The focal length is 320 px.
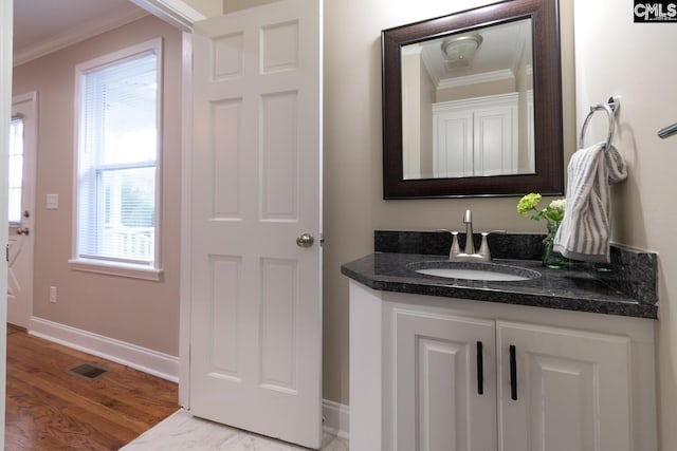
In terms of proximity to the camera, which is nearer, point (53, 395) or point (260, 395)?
point (260, 395)

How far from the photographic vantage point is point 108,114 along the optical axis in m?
2.47

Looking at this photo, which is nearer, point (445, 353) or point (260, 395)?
point (445, 353)

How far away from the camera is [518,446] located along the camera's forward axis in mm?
788

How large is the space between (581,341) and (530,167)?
0.78 metres

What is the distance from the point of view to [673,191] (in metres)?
0.66

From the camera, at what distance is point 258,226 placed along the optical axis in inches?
61.7

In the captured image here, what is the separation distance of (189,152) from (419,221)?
50.3 inches

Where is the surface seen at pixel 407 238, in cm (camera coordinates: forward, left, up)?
(145, -32, -6)

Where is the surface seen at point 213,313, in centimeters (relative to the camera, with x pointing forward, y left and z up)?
(168, 66, -47)

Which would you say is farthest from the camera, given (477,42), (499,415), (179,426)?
(179,426)

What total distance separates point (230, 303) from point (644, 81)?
1734mm

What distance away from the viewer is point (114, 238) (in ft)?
7.97

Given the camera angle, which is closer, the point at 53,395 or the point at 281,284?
the point at 281,284

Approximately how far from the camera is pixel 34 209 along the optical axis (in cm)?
283

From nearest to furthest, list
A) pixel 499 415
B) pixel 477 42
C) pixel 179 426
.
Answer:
1. pixel 499 415
2. pixel 477 42
3. pixel 179 426

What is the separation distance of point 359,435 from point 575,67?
5.09 feet

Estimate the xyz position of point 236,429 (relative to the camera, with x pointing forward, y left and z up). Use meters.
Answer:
(1.63, 0.53, -1.05)

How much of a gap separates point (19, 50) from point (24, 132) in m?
0.73

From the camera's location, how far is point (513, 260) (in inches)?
50.3

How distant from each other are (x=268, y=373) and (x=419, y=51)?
1709 millimetres

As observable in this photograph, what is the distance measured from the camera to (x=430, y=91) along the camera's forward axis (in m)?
1.47

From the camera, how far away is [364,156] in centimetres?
158
